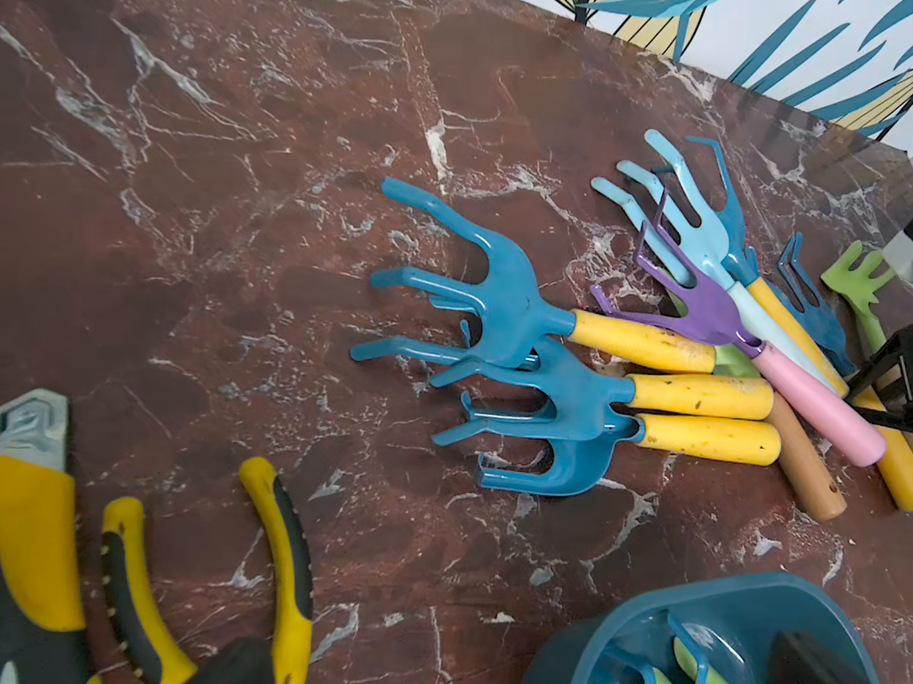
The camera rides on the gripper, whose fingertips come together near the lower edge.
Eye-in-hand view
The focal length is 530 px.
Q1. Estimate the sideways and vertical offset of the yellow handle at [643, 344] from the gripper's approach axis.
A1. 7.3 cm right, then 4.4 cm down

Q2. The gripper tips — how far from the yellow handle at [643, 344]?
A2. Approx. 23.3 cm

